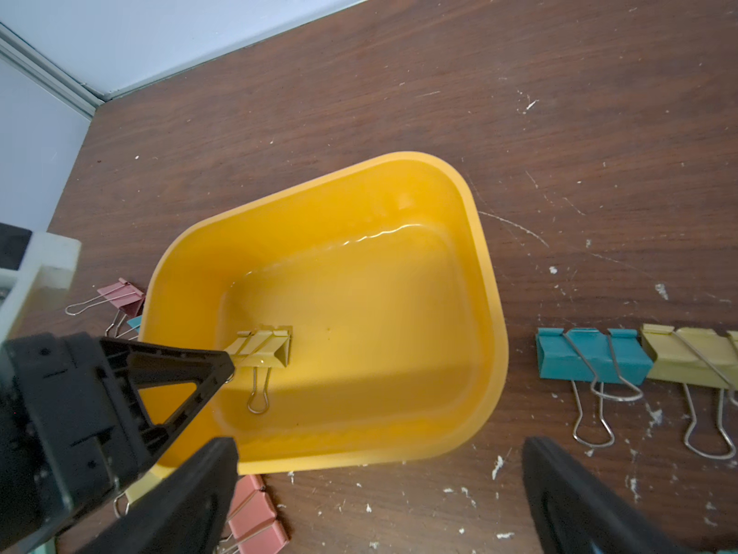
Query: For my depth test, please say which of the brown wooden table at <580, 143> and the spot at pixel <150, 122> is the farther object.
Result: I think the spot at pixel <150, 122>.
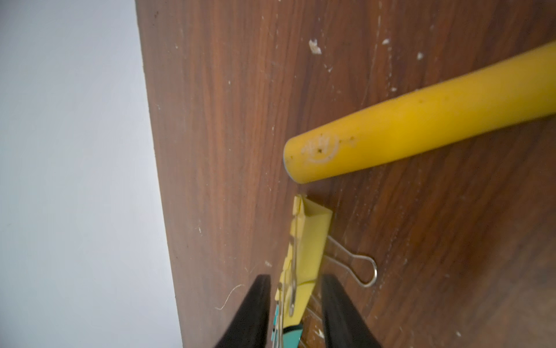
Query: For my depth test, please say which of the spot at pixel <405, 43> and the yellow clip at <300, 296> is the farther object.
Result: I think the yellow clip at <300, 296>.
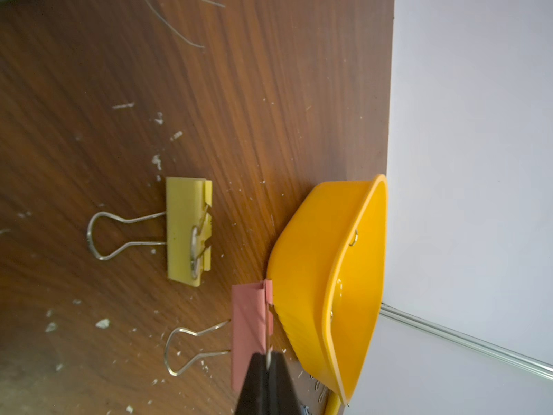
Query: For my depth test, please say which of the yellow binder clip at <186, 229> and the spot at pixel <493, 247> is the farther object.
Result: I think the spot at pixel <493, 247>.
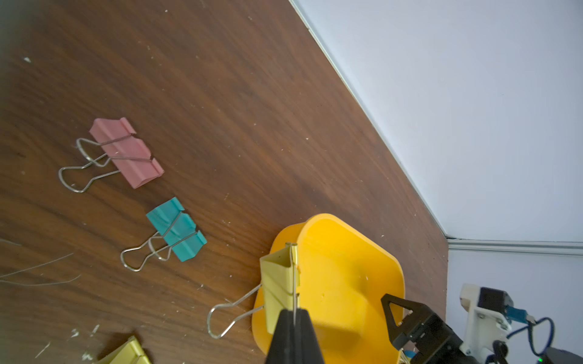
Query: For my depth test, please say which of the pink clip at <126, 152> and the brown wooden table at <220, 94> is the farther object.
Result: I think the brown wooden table.
